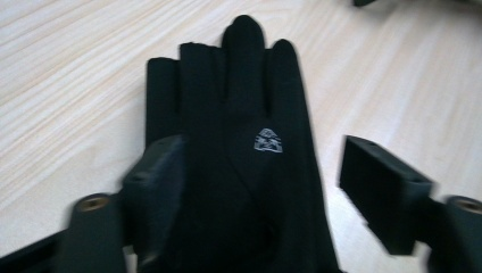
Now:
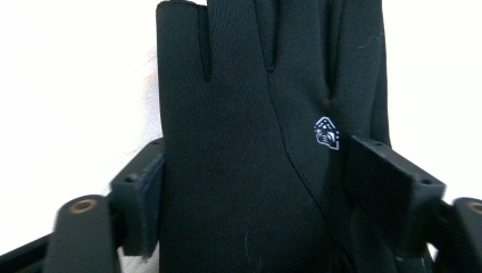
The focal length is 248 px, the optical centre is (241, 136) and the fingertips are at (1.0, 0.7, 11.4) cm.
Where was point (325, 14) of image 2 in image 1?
[262, 71]
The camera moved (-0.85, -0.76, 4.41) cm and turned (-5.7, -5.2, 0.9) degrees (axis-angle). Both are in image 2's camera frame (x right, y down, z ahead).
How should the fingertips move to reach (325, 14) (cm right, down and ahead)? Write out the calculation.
In image 1: (262, 71)
Lens distortion: small
With the camera's turn undone = (262, 71) rotated by (5.7, 5.2, -0.9) degrees = (285, 42)
Parallax in x = 285 - 325 = -40 px
Pixels from centre = 285 - 241 = 44 px
Depth = (focal length × move right - pixels from centre × move ahead) / parallax = (248 × (-0.85) - 44 × 4.41) / (-40) = (-210.8 - 194.04) / (-40) = -404.84 / (-40) = 10.1 cm
Right of the camera = (x - centre x) × depth / focal length = (325 - 241) × 10.1 / 248 = 3.4 cm
Down from the camera = (y - centre y) × depth / focal length = (14 - 136) × 10.1 / 248 = -5.0 cm
Offset = (right, down, depth) - fingertips = (3.4, -5.0, 10.1) - (1.0, 0.7, 11.4) = (2.4, -5.7, -1.3) cm
Between the fingers? no
